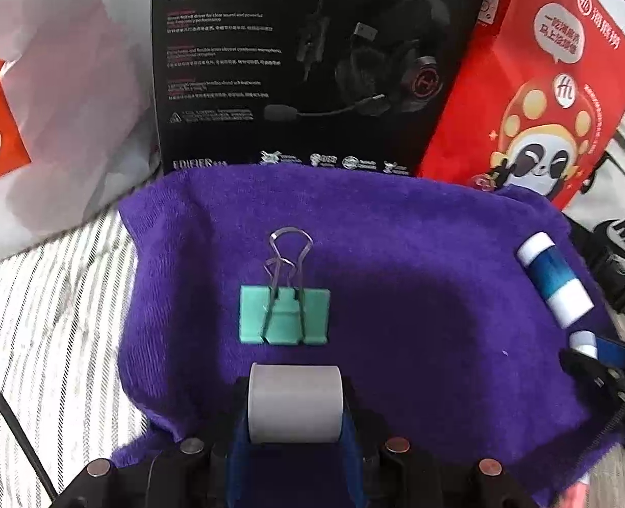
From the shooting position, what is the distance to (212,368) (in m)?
0.13

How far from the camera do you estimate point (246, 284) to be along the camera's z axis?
0.16 metres

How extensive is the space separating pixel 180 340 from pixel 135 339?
1.8 centimetres

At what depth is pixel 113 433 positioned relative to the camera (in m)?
0.10

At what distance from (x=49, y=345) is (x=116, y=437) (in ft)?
0.23

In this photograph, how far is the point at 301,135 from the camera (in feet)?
0.70

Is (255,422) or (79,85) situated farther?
(79,85)

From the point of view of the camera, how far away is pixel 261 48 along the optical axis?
0.526 feet

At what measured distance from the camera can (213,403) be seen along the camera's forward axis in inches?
4.55

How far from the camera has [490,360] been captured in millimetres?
160

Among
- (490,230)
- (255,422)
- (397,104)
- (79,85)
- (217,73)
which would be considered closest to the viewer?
(255,422)

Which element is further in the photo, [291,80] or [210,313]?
[291,80]

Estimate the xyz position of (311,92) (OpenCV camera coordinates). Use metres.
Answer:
(0.001, -0.109, 0.191)

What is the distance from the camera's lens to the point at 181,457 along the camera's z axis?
0.06 metres

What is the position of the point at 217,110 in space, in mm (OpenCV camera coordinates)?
(-60, -97, 185)

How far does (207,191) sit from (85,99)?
94mm

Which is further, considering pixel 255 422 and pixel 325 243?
pixel 325 243

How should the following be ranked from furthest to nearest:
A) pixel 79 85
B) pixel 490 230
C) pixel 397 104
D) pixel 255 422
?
1. pixel 490 230
2. pixel 397 104
3. pixel 79 85
4. pixel 255 422

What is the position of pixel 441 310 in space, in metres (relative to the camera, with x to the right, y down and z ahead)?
(0.079, 0.032, 0.177)

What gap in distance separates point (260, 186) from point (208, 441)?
0.465 ft

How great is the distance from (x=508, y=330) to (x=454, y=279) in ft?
0.17

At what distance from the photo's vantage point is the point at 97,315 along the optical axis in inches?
5.51
